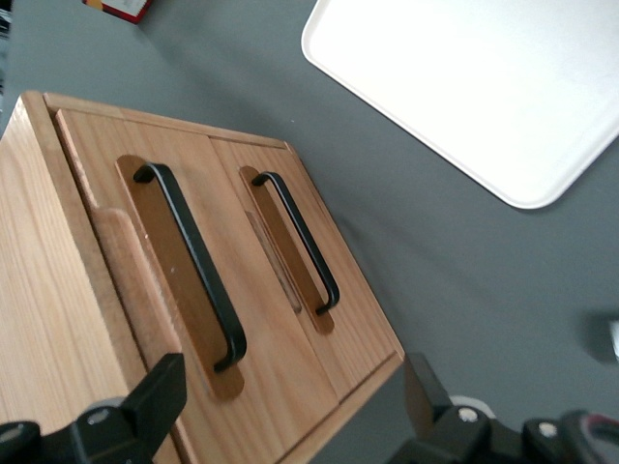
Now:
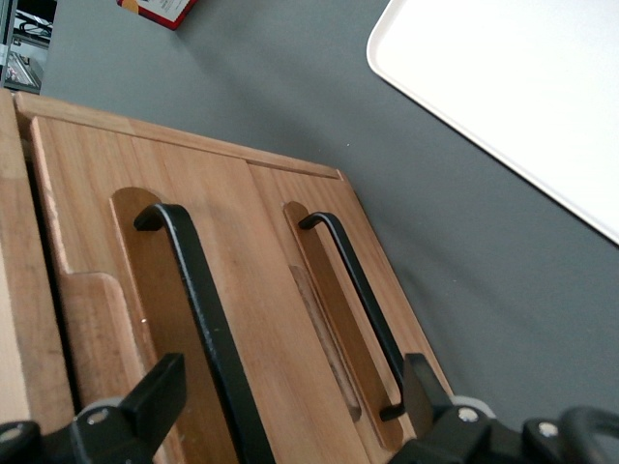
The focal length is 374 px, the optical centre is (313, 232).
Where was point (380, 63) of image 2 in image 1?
[313, 53]
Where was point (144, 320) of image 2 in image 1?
[146, 236]
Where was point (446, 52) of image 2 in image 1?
[362, 43]
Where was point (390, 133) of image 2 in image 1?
[324, 110]
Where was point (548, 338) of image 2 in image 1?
[443, 258]
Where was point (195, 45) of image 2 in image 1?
[157, 37]
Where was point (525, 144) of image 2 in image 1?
[420, 114]
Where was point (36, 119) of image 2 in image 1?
[60, 111]
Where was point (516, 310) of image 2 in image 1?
[421, 240]
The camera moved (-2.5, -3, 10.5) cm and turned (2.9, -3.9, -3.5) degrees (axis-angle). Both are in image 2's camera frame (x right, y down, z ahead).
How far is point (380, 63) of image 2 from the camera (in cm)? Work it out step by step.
Match in image 1: (313, 53)
Lens distortion: small
Without the rotation = (313, 53) rotated by (-2.9, 3.9, 3.5) degrees = (348, 76)
Disparity in x = 348 − 380 = -32 px
Pixels from centre = 348 − 313 = 35 px
Depth = (focal length × move right − pixels from centre × move ahead) ÷ disparity = (374 × (-2.5) − 35 × 10.5) ÷ (-32) = (-935 − 367.5) ÷ (-32) = -1302.5 ÷ (-32) = 40.7 cm
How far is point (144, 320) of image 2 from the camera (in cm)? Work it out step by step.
Match in image 1: (146, 236)
Lens distortion: small
Without the rotation = (146, 236) rotated by (-2.9, 3.9, 3.5) degrees = (175, 245)
Disparity in y = 245 − 320 = -75 px
Pixels from centre = 245 − 232 = 13 px
Depth = (focal length × move down − pixels from centre × move ahead) ÷ disparity = (374 × (-3) − 13 × 10.5) ÷ (-75) = (-1122 − 136.5) ÷ (-75) = -1258.5 ÷ (-75) = 16.8 cm
